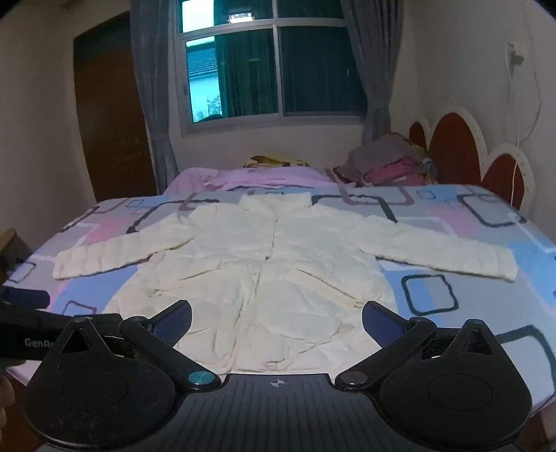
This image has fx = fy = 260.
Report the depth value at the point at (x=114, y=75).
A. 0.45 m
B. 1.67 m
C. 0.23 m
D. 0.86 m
B. 1.67 m
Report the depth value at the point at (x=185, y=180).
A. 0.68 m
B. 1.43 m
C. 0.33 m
B. 1.43 m
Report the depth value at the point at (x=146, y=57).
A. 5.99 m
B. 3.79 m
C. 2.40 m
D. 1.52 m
D. 1.52 m
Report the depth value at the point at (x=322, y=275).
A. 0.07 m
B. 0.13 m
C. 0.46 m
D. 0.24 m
C. 0.46 m
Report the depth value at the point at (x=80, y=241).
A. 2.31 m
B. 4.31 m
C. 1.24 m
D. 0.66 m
D. 0.66 m
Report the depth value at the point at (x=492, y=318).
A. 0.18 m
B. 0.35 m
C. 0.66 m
B. 0.35 m
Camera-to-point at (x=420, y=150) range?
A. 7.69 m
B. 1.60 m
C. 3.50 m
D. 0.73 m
B. 1.60 m
